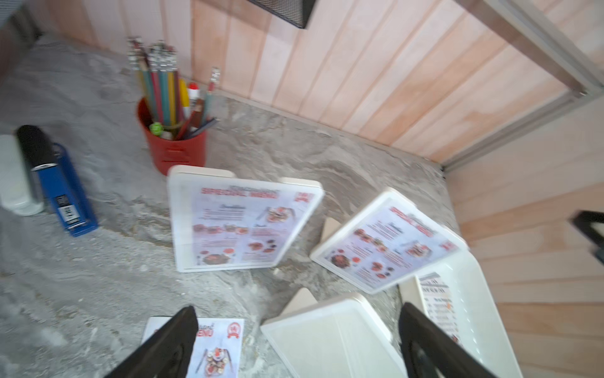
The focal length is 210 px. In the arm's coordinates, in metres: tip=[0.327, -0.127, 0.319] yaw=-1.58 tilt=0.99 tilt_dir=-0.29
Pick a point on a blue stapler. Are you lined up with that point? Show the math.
Blue stapler: pixel (66, 196)
Where the gripper would land if it went straight down: (224, 308)
Error right in the picture ≈ -0.231 m
Error up in the picture ≈ 0.129 m
Picture right, in the arm's axes = (cos(yaw), sin(yaw)) = (cos(-1.58), sin(-1.58)) = (-0.009, -1.000)
Picture up, in the arm's axes = (-sin(yaw), cos(yaw)) = (1.000, -0.009)
Move = error right * picture right + error up * picture up = -0.231 * (-0.009, -1.000) + 0.129 * (1.000, -0.009) = (0.131, 0.230) m
New position = tip + move = (0.327, -0.127) + (0.131, 0.230) = (0.458, 0.103) m
Distance to move = sqrt(0.131^2 + 0.230^2) = 0.265 m
Lined up (within 0.02 m)? 0.265 >= 0.02, so no
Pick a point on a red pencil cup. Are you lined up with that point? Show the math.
Red pencil cup: pixel (176, 143)
Where the gripper would land if it went straight down: (224, 308)
Error right in the picture ≈ -0.107 m
Error up in the picture ≈ 0.198 m
Picture right, in the arm's axes = (cos(yaw), sin(yaw)) = (cos(-1.58), sin(-1.58)) = (-0.009, -1.000)
Picture up, in the arm's axes = (-sin(yaw), cos(yaw)) = (1.000, -0.009)
Move = error right * picture right + error up * picture up = -0.107 * (-0.009, -1.000) + 0.198 * (1.000, -0.009) = (0.199, 0.105) m
New position = tip + move = (0.327, -0.127) + (0.199, 0.105) = (0.526, -0.022) m
Distance to move = sqrt(0.199^2 + 0.105^2) = 0.225 m
Lined up (within 0.02 m)? 0.225 >= 0.02, so no
